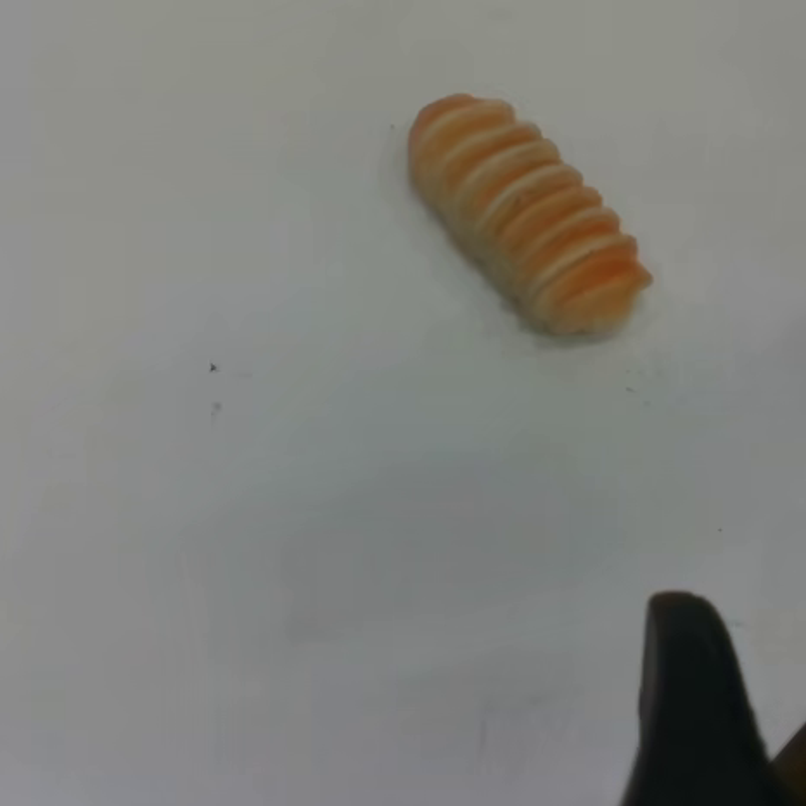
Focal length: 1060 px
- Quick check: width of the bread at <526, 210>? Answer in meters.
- 0.062 meters
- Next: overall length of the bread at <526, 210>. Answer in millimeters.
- 138 millimeters
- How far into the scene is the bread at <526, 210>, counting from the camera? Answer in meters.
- 0.463 meters
